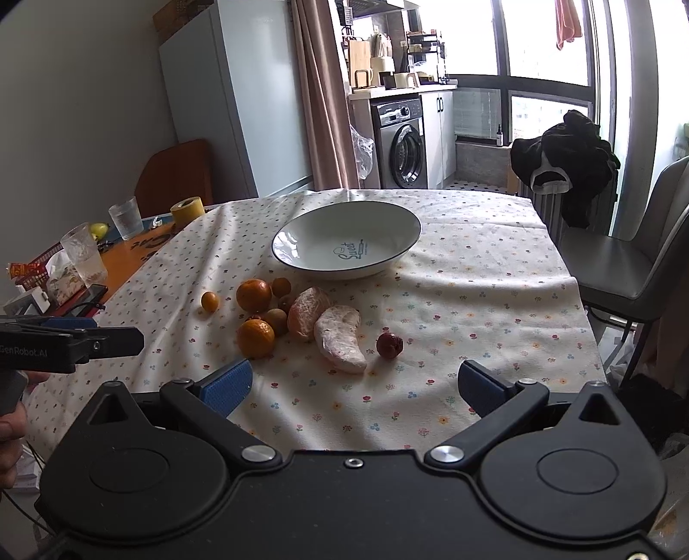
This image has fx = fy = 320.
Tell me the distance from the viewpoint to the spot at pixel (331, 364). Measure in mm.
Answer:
Around 297 mm.
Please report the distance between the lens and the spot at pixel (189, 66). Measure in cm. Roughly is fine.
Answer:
About 98 cm from the camera.
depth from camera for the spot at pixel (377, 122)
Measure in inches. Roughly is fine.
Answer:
About 65 in from the camera.
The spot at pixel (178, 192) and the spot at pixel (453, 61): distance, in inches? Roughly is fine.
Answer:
I get 101 in.
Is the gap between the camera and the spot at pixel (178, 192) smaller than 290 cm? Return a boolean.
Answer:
true
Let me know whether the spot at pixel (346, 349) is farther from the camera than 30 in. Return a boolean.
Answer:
false
